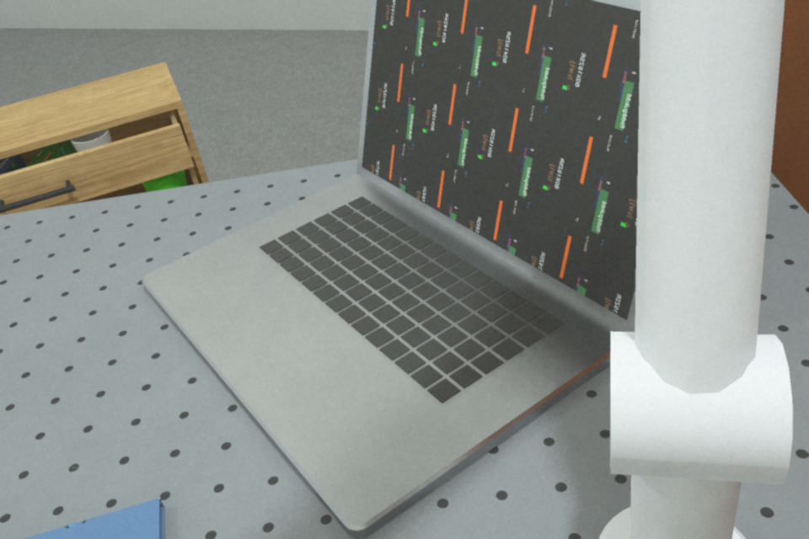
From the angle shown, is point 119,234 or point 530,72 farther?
point 119,234

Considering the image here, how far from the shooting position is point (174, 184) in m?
1.442

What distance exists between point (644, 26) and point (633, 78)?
25.2 centimetres

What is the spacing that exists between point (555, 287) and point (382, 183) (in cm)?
23.1

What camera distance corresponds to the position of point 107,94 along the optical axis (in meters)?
1.494

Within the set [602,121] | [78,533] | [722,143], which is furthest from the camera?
[602,121]

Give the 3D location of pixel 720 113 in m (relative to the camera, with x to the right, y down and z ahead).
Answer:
(0.101, -0.050, 0.253)

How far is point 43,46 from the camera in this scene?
3.515 m

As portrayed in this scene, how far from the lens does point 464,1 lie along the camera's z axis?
617 mm

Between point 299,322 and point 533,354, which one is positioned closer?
point 533,354

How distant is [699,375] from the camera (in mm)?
289

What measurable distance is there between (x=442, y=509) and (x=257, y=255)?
31.3 cm

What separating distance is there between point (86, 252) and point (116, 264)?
0.048 m

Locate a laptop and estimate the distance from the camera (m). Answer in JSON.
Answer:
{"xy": [436, 253], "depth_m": 0.654}

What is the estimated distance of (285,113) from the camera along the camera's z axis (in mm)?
2541

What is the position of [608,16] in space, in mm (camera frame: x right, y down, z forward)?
(132, -163, 510)

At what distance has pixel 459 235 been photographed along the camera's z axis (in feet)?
2.203

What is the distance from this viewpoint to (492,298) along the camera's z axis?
597 mm
